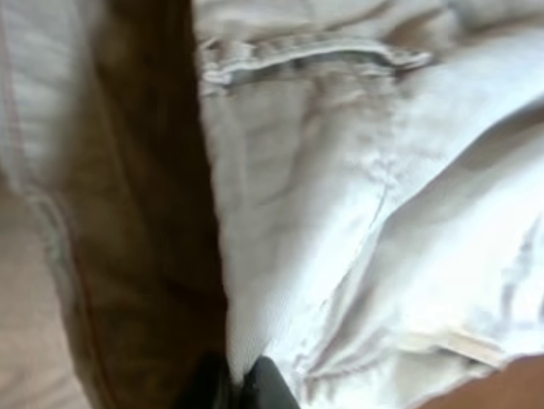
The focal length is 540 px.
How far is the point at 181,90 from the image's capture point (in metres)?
0.263

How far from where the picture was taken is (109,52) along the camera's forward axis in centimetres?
26.0

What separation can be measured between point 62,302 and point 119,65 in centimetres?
12.5

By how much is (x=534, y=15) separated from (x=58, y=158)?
0.325m

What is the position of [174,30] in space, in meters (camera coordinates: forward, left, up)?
(0.264, 0.049, 0.087)

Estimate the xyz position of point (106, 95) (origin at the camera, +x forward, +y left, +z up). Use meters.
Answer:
(0.261, 0.083, 0.054)

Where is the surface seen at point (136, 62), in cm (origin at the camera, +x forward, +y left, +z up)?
(26.4, 6.8, 7.1)

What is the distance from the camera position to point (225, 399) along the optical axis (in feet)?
0.258

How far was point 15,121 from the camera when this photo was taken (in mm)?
253

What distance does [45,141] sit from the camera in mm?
257

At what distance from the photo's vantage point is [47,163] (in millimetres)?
258

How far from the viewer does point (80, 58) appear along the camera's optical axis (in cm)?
25.6

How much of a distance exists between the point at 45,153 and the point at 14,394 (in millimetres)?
144

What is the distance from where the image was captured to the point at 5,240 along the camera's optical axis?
271 mm

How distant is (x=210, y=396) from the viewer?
0.246 ft
